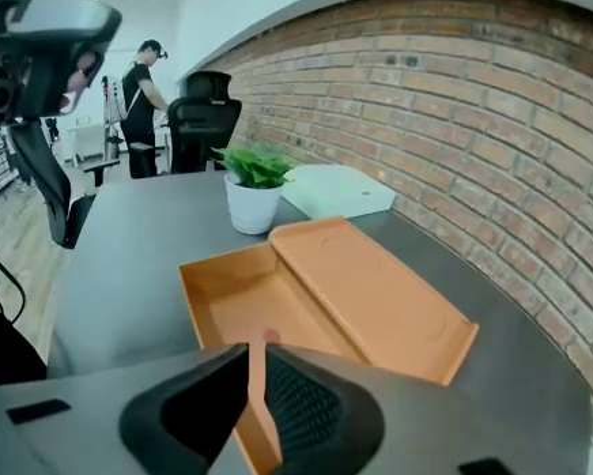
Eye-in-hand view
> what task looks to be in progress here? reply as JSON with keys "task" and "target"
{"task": "working with an open box on a table, possibly opening or closing it", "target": "orange box"}
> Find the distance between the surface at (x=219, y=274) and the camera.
~247 mm
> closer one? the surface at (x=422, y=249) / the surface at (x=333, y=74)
The surface at (x=422, y=249)
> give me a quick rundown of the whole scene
A gripper is over a dark table holding an open orange box, with a potted plant and a pale box-like object behind it. A brick wall runs along the right side. On the left there's another dark gripper-like device with a hand on it, and a person in dark clothes stands near an office chair in the background.
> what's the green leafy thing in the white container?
It's a potted plant.
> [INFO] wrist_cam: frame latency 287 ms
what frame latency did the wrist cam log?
287 ms
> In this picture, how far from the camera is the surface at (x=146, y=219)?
~363 mm
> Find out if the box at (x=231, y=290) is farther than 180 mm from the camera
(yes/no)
Yes
